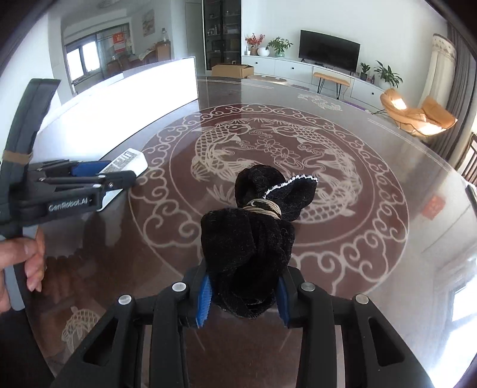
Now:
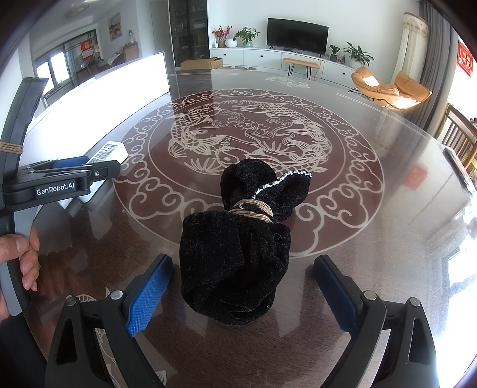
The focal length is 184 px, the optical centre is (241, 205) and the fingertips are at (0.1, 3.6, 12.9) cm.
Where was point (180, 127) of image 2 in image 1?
[205, 143]
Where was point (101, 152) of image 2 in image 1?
[120, 160]
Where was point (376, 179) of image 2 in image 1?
[400, 225]
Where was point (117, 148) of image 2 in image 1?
[136, 158]
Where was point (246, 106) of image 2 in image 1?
[277, 128]
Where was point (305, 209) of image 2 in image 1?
[327, 258]
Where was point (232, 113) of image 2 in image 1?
[262, 134]
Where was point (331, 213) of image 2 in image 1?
[353, 264]
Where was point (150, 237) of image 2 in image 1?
[162, 266]
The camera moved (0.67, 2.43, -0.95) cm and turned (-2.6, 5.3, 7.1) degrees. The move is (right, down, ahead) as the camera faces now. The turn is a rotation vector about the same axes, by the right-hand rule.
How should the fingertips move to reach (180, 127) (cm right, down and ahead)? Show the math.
Same point in image 1: (205, 143)
Lens distortion: too large to triangulate
Estimated depth ≈ 22.6 cm
Right of the camera ≈ -8.4 cm
Down from the camera ≈ -10.6 cm
Offset = (right, down, depth) − fingertips = (-8.4, -10.6, 22.6) − (0.1, 3.6, 12.9) = (-8.5, -14.2, 9.7) cm
Between the fingers? no
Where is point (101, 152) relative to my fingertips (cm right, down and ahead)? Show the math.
Same point in image 1: (120, 160)
Lens distortion: too large to triangulate
Estimated depth ≈ 17.4 cm
Right of the camera ≈ -17.5 cm
Down from the camera ≈ -6.6 cm
Offset = (right, down, depth) − fingertips = (-17.5, -6.6, 17.4) − (0.1, 3.6, 12.9) = (-17.6, -10.2, 4.5) cm
Between the fingers? no
